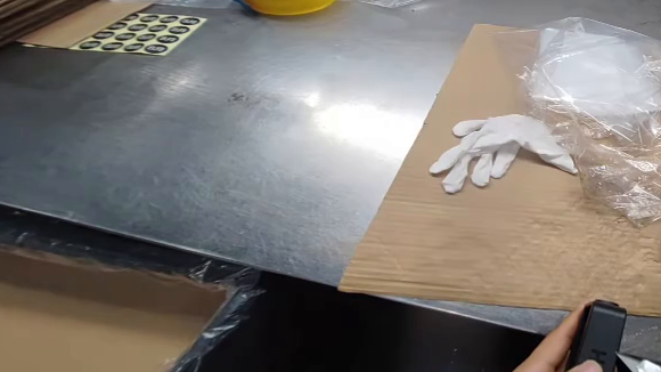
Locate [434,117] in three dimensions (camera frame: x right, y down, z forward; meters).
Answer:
(0.086, -0.093, 0.418)

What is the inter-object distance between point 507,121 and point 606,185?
5.38 inches

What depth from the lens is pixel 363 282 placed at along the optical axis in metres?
0.37

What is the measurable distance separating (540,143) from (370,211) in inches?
6.96

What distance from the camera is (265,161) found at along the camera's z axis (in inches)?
18.30

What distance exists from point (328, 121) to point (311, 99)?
4.5 cm

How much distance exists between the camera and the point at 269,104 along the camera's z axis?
0.50m

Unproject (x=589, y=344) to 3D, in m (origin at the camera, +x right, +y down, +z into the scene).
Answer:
(0.126, 0.126, 0.191)

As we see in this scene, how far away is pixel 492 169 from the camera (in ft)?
1.17

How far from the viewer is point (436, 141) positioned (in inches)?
15.82

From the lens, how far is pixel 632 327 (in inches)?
10.02

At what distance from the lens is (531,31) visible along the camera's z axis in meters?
0.42

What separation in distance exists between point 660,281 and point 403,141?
0.31 m

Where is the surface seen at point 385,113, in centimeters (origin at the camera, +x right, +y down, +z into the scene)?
(4.1, -10.1, 44.6)

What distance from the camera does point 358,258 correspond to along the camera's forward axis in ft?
1.24

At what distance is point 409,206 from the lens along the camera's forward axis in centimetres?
38.2
